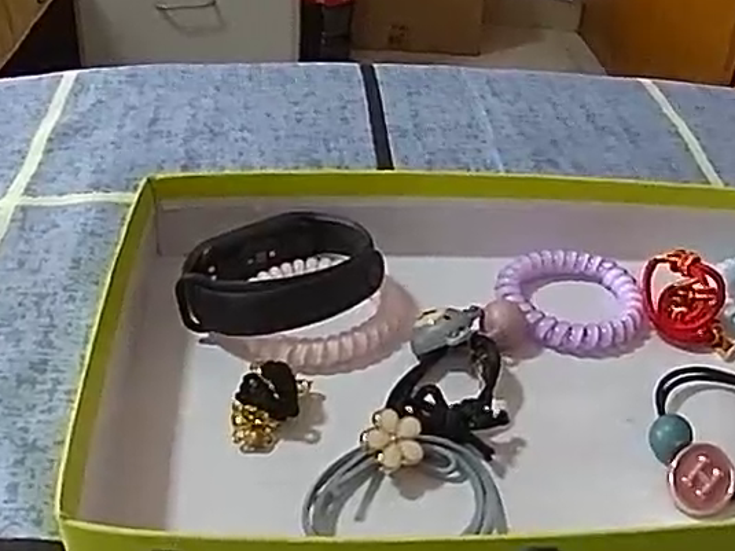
Operator: Considering only horizontal position, should the pink round charm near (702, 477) be moved right or left to be centred in the frame?
Options: right | left
Robot: left
Operator: Measured from the black wristband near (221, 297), is the pink round charm up or down in the camera frame?
Options: down | up
Robot: down
Operator: I'm trying to figure out the layout here. Is the black wristband on the left or the right of the pink round charm in the photo?
Options: right | left
Robot: left
Operator: Does the black wristband stay within the width that fits between gripper fingers opened to 100 mm?
Options: Yes | No
Robot: Yes
